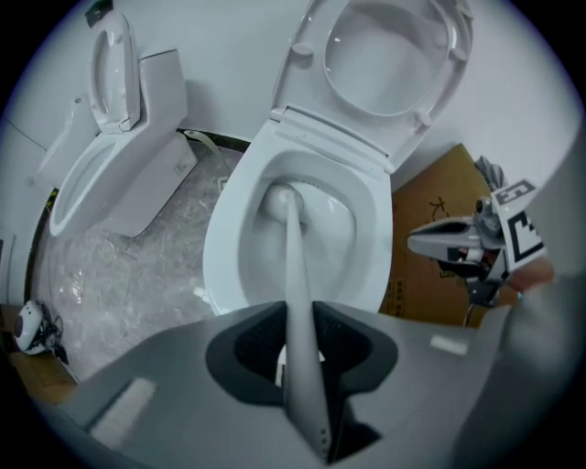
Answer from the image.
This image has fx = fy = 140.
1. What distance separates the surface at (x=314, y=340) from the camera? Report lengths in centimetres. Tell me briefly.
The surface at (x=314, y=340) lies at roughly 8.1 centimetres from the camera.
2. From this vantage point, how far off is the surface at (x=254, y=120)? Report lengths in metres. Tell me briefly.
The range from the camera to the surface at (x=254, y=120) is 0.569 metres.
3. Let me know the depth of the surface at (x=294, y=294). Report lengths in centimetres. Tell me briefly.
The surface at (x=294, y=294) is at a depth of 10.4 centimetres.
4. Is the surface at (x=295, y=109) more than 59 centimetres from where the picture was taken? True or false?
False
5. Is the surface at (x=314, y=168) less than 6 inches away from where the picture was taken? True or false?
False
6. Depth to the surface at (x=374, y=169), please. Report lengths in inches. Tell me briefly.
The camera sees the surface at (x=374, y=169) at a depth of 12.5 inches.
